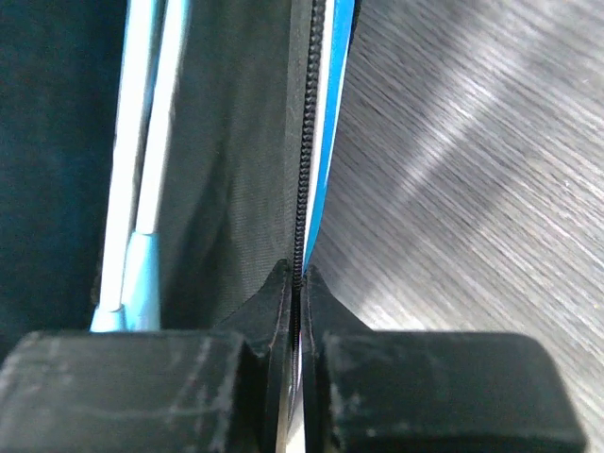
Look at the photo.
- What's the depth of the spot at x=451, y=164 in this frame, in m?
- 0.141 metres
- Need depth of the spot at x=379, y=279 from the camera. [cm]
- 16.5 centimetres
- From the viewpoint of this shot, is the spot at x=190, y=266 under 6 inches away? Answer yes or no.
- no
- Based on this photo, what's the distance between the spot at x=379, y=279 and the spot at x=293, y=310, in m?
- 0.077 metres
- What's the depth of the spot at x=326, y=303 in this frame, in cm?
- 9.8 centimetres
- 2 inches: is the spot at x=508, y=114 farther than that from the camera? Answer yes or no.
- yes
